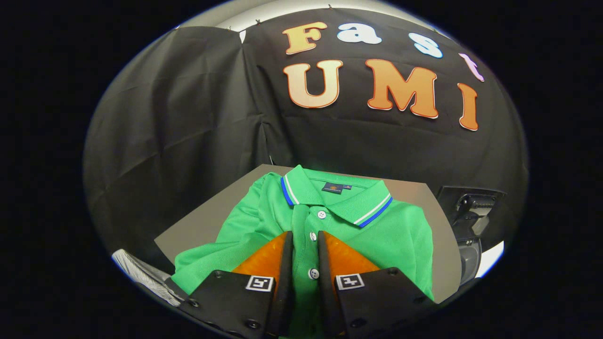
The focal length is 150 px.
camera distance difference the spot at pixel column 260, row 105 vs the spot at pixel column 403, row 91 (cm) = 39.6
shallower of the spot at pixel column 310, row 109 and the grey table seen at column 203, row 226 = grey table seen at column 203, row 226
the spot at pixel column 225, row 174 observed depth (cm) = 87.0
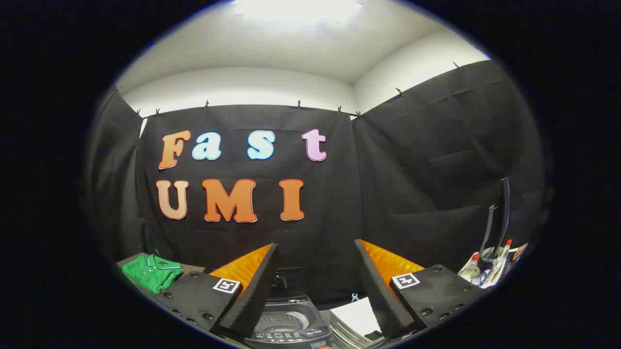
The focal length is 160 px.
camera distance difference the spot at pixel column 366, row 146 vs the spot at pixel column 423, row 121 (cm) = 50.5
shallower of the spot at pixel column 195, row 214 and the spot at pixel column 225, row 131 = spot at pixel column 195, row 214
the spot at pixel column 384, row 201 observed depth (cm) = 104.4
